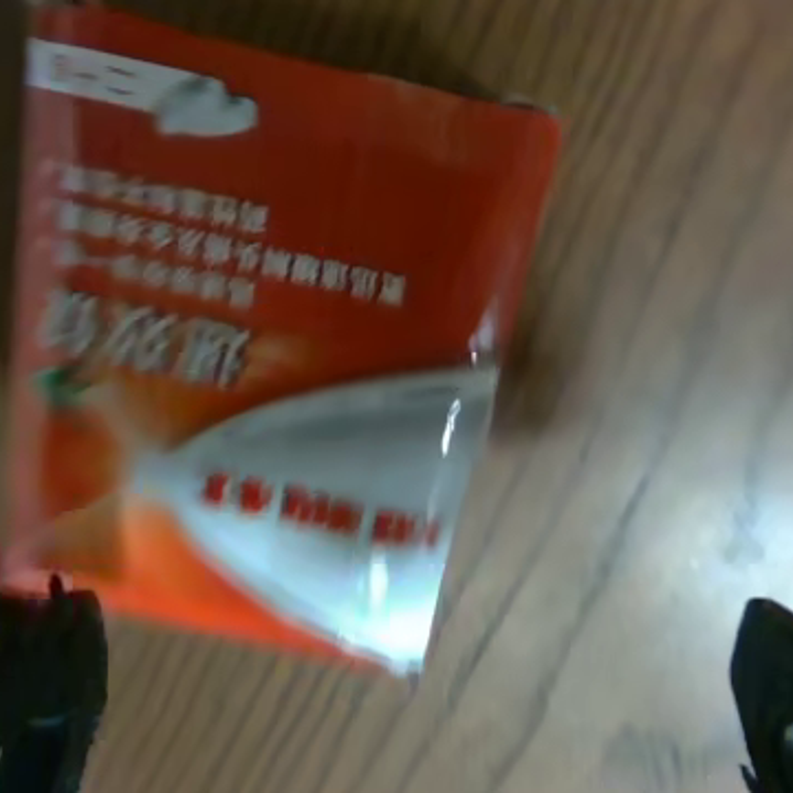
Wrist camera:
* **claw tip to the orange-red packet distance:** 5 centimeters.
